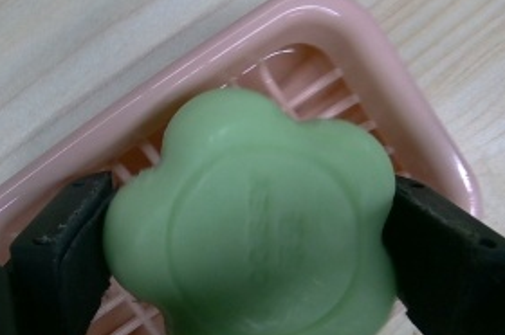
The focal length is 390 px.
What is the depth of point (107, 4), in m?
0.13
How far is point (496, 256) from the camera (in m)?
0.06
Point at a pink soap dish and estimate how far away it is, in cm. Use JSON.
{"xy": [307, 51], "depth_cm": 11.7}
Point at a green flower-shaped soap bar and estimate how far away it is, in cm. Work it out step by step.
Position in the image: (242, 245)
Opposite edges: (105, 237), (379, 237)
Size in pixels = 379 − 105 = 274 px
Physical size ≈ 5.3 cm
Distance from the camera = focal length × physical size ÷ size in pixels = 390 × 5.3 ÷ 274 = 7.5 cm
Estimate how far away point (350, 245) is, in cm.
7.4
